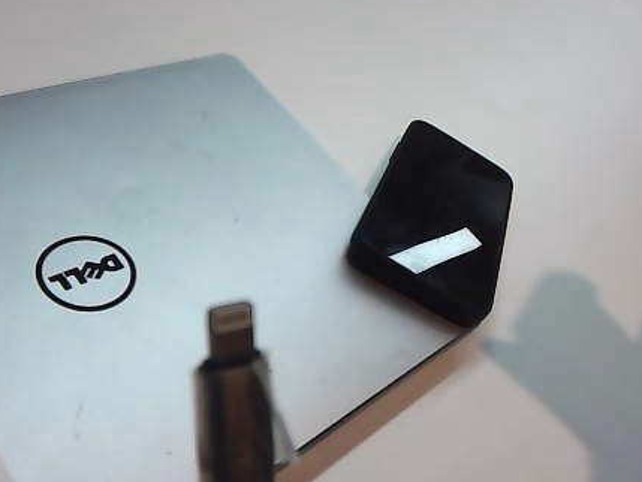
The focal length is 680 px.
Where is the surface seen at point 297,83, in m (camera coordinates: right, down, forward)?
(-0.016, -0.108, 0.467)

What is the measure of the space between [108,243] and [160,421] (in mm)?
88

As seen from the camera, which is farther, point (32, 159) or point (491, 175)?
point (491, 175)

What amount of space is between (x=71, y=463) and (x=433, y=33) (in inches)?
18.21

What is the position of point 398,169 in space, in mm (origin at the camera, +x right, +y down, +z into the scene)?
(46, -42, 400)

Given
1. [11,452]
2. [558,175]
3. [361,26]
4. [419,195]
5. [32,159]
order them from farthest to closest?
[361,26]
[558,175]
[419,195]
[32,159]
[11,452]

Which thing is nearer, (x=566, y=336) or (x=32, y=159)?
(x=32, y=159)

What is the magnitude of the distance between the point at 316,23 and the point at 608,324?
0.30 m

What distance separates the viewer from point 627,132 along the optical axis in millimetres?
578

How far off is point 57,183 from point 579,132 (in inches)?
16.13

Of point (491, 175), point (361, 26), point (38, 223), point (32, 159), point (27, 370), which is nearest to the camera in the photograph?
point (27, 370)

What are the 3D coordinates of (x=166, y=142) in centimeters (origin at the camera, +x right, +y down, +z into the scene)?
(-8.1, -5.1, 35.7)

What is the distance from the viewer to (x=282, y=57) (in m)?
0.48

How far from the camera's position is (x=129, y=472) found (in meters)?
0.24

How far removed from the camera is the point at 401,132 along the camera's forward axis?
0.47 metres

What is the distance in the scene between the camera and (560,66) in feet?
2.03

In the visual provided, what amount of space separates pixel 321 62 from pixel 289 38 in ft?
0.10

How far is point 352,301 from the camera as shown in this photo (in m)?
0.33

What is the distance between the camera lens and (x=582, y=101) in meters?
0.59

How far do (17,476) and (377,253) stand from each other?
185 millimetres

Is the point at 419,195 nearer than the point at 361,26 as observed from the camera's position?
Yes

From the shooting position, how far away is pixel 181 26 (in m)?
0.47

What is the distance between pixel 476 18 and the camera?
0.62m
